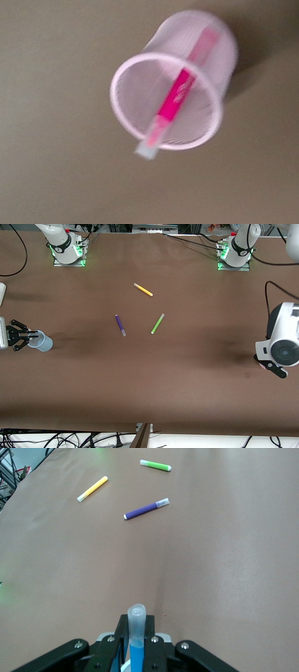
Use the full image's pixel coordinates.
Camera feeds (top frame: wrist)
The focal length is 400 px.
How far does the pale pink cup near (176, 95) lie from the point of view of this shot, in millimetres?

approximately 333 mm

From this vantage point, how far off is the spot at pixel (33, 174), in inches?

approximately 23.0 in

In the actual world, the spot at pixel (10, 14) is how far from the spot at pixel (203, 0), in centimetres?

approximately 20.1 cm

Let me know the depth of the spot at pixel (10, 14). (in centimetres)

approximately 43.0 cm

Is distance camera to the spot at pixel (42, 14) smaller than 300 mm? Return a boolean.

false

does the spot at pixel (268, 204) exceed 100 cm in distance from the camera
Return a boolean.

false

